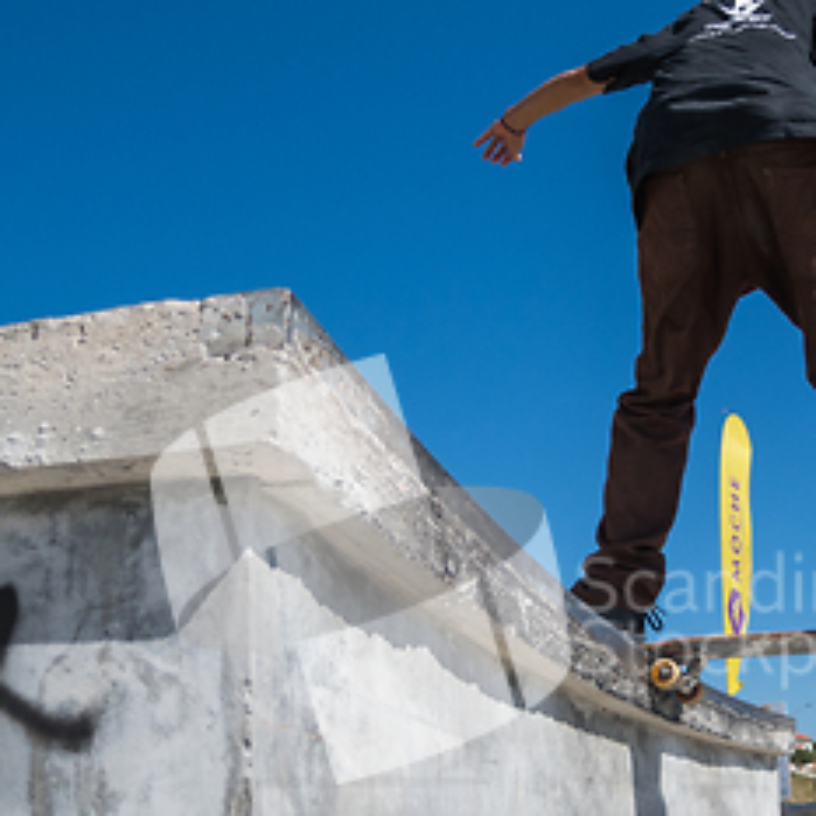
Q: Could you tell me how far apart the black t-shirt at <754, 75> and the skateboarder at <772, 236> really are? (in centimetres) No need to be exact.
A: 30
